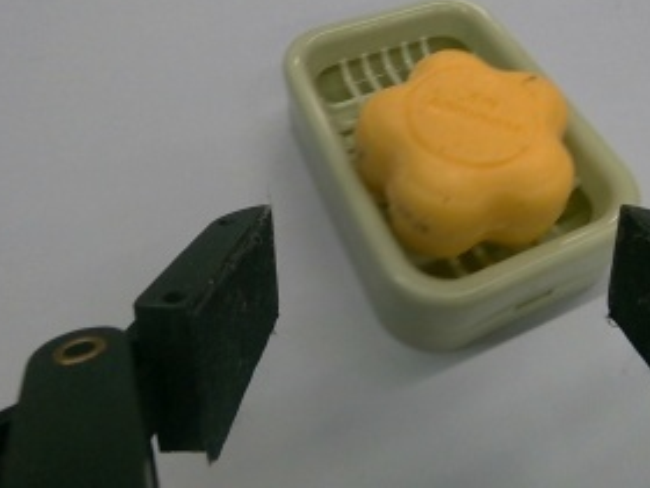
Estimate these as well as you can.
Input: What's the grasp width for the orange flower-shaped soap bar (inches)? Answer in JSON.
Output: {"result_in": 2.3}
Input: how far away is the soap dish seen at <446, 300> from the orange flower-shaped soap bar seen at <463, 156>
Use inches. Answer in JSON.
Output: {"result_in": 1.5}
